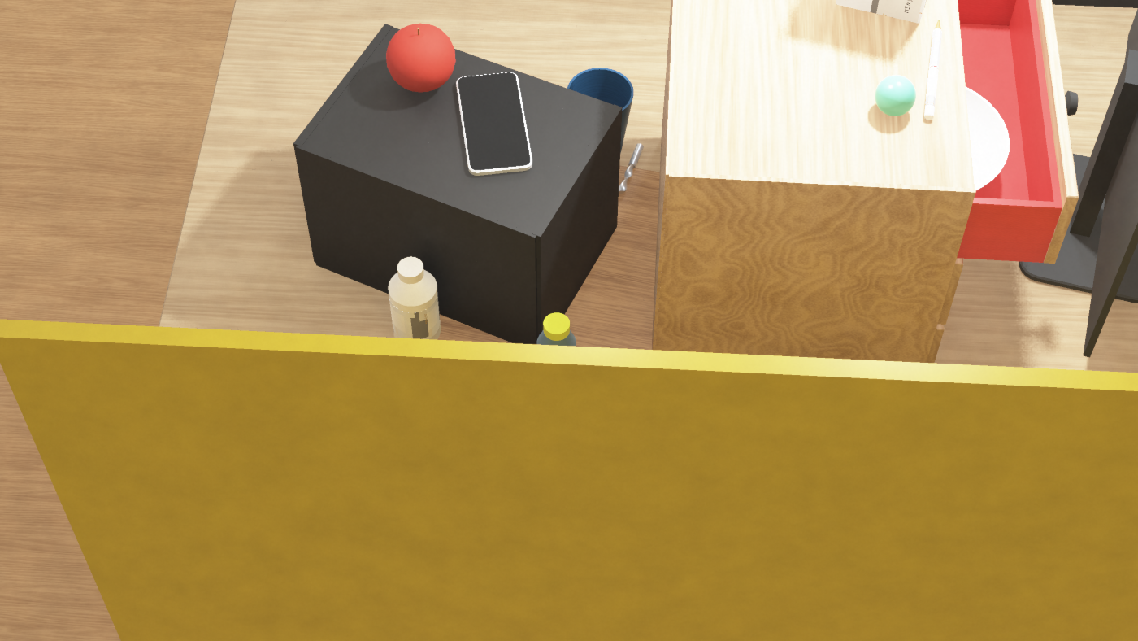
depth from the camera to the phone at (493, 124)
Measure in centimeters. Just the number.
206

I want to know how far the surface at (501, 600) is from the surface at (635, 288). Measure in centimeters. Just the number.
45

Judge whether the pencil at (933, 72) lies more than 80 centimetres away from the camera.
yep

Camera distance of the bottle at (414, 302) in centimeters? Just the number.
208

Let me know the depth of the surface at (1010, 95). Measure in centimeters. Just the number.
206

